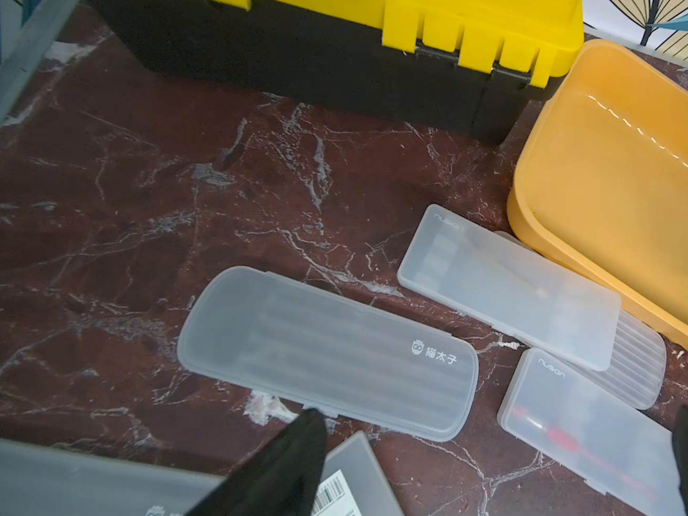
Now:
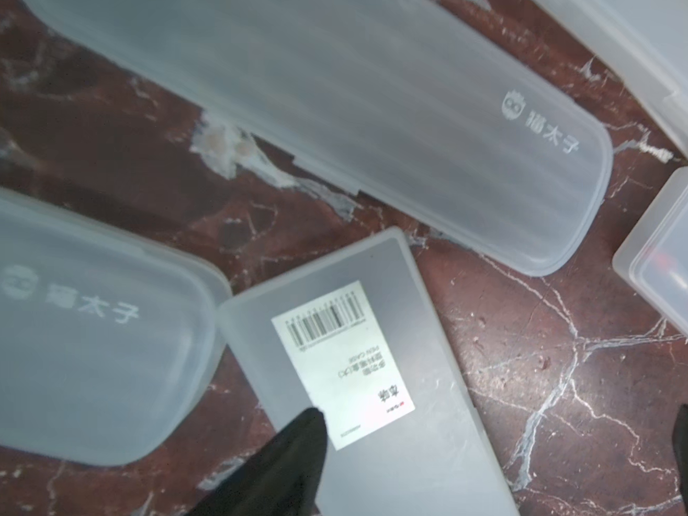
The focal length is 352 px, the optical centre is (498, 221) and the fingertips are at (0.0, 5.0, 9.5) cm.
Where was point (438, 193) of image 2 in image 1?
[382, 404]
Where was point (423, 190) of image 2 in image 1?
[374, 404]
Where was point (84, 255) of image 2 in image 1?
[186, 492]
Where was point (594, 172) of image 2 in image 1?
[470, 368]
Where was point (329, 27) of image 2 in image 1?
[320, 332]
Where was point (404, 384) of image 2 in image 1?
out of view
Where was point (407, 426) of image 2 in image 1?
out of view
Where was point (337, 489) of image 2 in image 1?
out of view
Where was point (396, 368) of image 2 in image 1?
out of view
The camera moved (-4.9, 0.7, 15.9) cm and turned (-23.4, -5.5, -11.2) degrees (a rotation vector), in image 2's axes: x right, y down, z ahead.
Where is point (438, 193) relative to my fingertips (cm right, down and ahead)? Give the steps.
Same point in image 1: (382, 404)
Lens distortion: small, but non-square pixels can throw off triangulation
Depth by eye ≈ 14.8 cm
Right of the camera = (x − centre x) × depth / focal length = (438 − 498) × 14.8 / 352 = -2.5 cm
Down from the camera = (y − centre y) × depth / focal length = (193 − 221) × 14.8 / 352 = -1.2 cm
Offset = (right, down, depth) − fingertips = (-2.5, -1.2, 14.8) − (0.0, 5.0, 9.5) = (-2.5, -6.2, 5.3) cm
Between the fingers? no
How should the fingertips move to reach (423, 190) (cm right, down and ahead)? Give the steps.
Same point in image 1: (374, 404)
Lens distortion: small, but non-square pixels can throw off triangulation
Depth by eye ≈ 14.7 cm
Right of the camera = (x − centre x) × depth / focal length = (423 − 498) × 14.7 / 352 = -3.1 cm
Down from the camera = (y − centre y) × depth / focal length = (190 − 221) × 14.7 / 352 = -1.3 cm
Offset = (right, down, depth) − fingertips = (-3.1, -1.3, 14.7) − (0.0, 5.0, 9.5) = (-3.1, -6.3, 5.2) cm
Between the fingers? no
